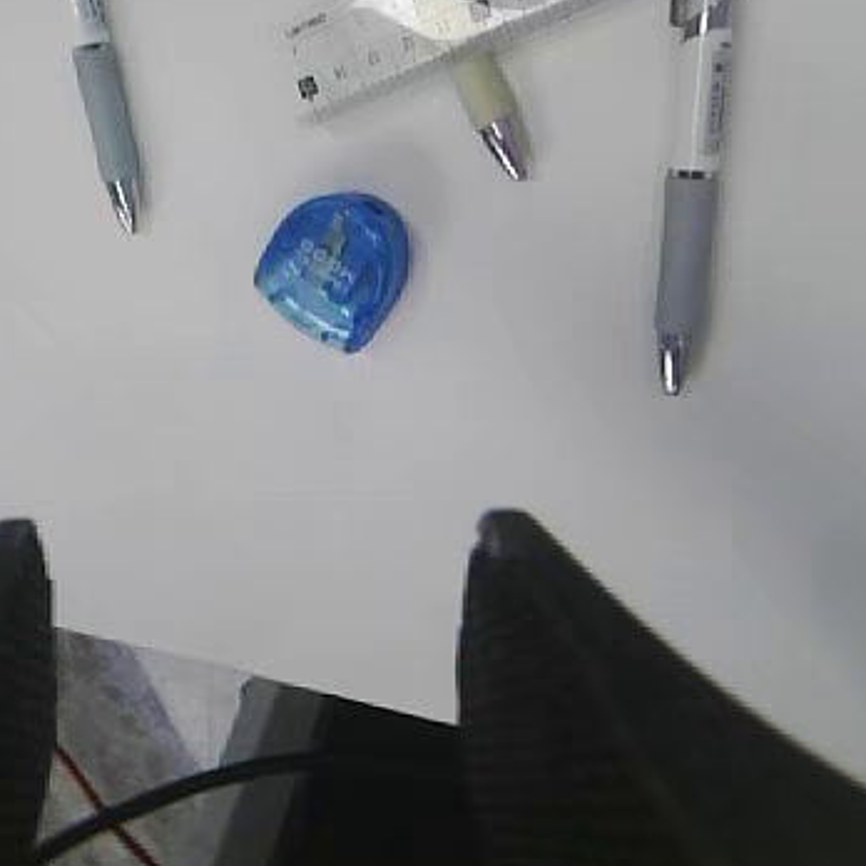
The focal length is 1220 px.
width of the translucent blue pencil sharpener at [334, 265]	0.037 m
